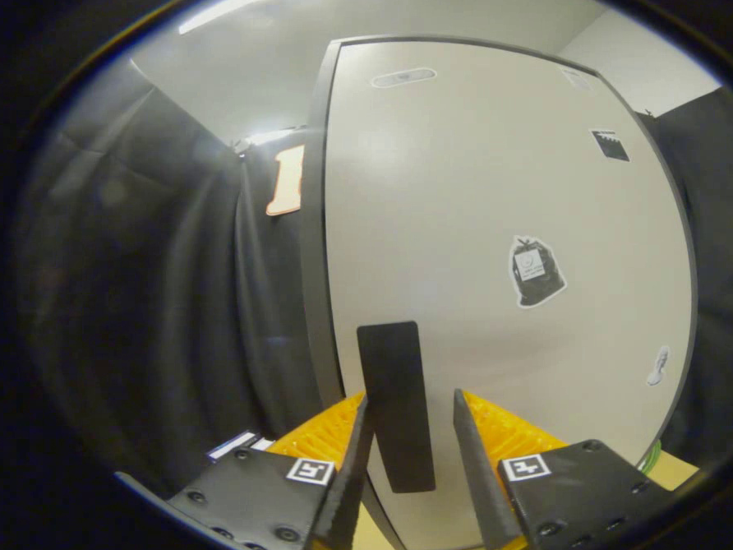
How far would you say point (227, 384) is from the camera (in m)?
0.67

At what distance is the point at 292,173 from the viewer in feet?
2.64

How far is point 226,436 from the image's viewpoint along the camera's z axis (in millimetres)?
572

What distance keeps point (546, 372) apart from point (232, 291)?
2.823 feet

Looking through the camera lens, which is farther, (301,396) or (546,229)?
(301,396)

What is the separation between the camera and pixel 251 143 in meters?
0.95

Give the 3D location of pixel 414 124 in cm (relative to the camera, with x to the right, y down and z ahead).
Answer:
(2.7, -12.0, 15.7)

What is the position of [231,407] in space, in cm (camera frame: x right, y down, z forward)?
(-43.3, 43.8, 64.7)

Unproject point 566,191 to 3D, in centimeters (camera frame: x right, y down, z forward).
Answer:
(12.9, -6.7, 13.5)

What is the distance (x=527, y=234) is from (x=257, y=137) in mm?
1251

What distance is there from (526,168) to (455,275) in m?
0.10

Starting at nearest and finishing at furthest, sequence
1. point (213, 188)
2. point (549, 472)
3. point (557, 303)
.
1. point (549, 472)
2. point (557, 303)
3. point (213, 188)

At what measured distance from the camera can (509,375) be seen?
132 millimetres

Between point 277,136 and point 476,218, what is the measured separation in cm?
111.1

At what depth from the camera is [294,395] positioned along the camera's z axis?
69.1 centimetres

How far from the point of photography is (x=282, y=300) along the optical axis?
0.74m

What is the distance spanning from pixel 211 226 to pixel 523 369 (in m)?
0.91

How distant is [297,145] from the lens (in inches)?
34.05

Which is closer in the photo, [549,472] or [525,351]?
[549,472]

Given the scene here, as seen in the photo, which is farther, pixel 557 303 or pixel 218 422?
pixel 218 422

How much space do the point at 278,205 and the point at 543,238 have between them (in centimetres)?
79.8

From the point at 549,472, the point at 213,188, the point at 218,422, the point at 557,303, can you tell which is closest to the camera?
the point at 549,472

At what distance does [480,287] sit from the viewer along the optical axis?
0.14m
